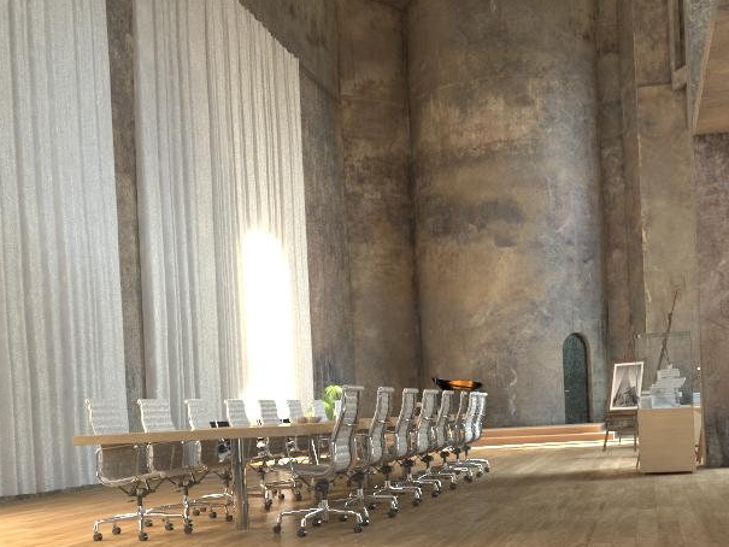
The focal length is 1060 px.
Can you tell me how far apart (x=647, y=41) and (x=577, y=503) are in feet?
43.5

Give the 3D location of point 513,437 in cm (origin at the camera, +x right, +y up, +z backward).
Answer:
(334, -365, -2334)

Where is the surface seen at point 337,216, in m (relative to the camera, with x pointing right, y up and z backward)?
(-0.65, 1.39, -27.02)

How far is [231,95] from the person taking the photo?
20173 millimetres

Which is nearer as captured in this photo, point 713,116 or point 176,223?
point 713,116

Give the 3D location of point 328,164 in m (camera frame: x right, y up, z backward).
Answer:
(-0.86, 2.60, -26.58)

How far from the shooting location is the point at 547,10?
89.5 feet

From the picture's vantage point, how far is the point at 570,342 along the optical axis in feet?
87.0

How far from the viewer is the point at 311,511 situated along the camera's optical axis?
7384 millimetres

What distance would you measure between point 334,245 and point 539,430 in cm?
693

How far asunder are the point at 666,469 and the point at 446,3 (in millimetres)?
18810

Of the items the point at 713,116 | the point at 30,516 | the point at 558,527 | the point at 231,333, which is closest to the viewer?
the point at 558,527

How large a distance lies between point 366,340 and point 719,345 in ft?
52.4

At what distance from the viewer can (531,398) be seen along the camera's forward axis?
25.9 metres

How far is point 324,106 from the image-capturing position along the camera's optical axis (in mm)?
26704

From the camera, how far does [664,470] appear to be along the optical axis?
11.2m

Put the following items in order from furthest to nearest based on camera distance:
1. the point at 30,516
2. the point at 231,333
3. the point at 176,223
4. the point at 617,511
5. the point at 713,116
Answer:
the point at 231,333
the point at 176,223
the point at 713,116
the point at 30,516
the point at 617,511

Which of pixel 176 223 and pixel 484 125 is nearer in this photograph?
pixel 176 223

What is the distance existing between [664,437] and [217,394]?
9.01 m

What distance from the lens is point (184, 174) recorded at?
17.8m

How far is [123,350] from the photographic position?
15.2 m

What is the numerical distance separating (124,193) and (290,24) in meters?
9.78

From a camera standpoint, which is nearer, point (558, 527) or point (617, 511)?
point (558, 527)
